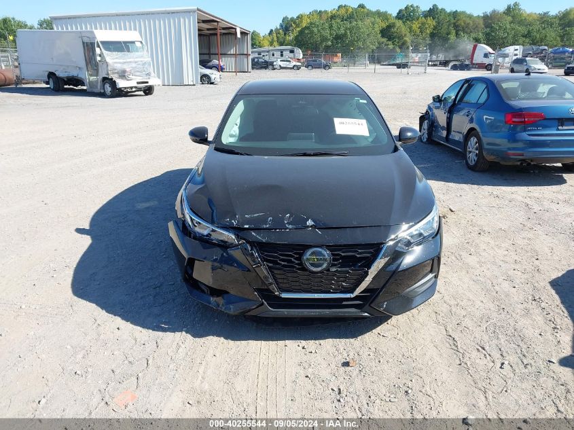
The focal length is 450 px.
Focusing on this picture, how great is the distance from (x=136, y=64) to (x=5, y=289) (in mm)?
19811

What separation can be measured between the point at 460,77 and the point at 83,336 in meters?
38.3

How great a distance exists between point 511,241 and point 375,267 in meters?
2.67

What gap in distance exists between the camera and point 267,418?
95.9 inches

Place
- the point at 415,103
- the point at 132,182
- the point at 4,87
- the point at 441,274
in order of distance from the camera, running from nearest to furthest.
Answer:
the point at 441,274
the point at 132,182
the point at 415,103
the point at 4,87

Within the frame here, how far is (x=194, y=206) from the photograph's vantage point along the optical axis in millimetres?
3229

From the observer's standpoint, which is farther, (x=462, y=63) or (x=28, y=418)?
(x=462, y=63)

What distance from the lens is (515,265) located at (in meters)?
4.25

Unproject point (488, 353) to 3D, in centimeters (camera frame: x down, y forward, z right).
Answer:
(92, 298, 133)

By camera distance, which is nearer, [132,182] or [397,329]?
[397,329]

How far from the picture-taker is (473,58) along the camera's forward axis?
55719 mm

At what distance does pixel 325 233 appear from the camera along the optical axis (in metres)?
2.82

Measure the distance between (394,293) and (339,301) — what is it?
0.36 m

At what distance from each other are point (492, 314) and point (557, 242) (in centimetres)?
190

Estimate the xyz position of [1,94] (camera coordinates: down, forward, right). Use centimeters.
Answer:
(-600, 2239, -1416)

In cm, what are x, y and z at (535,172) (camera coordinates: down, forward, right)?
(-70, 754, 415)

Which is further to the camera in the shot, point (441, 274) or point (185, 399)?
point (441, 274)

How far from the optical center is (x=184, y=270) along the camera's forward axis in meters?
3.16

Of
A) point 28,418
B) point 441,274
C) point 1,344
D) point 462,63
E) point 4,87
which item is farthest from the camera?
point 462,63

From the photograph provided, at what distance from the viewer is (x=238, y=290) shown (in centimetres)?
293

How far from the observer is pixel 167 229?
4930mm

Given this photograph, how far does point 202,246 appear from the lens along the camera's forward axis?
302 centimetres

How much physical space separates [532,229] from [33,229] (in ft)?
18.4
